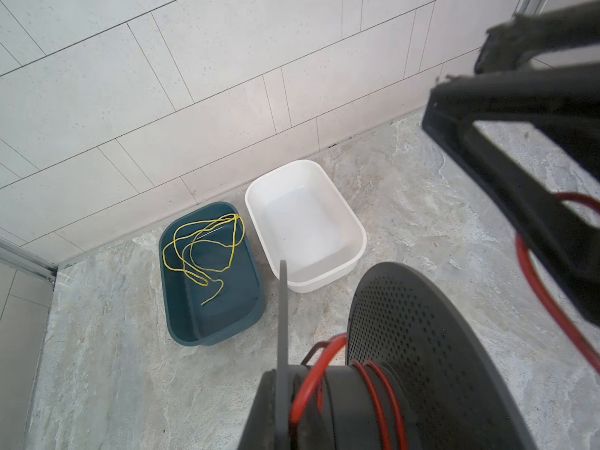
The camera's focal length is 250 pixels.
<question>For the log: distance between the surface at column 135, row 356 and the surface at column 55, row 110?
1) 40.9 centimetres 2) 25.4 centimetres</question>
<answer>1)</answer>
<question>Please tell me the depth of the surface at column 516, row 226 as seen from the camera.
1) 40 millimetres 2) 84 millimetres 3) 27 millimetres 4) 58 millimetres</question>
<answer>2)</answer>
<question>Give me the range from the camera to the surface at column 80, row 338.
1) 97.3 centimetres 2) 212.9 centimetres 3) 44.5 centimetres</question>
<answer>3)</answer>
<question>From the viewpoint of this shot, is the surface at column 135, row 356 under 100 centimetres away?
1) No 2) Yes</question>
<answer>2)</answer>
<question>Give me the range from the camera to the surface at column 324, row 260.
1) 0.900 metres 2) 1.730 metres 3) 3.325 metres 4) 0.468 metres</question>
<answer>4)</answer>
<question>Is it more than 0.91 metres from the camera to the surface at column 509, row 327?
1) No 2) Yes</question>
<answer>1)</answer>
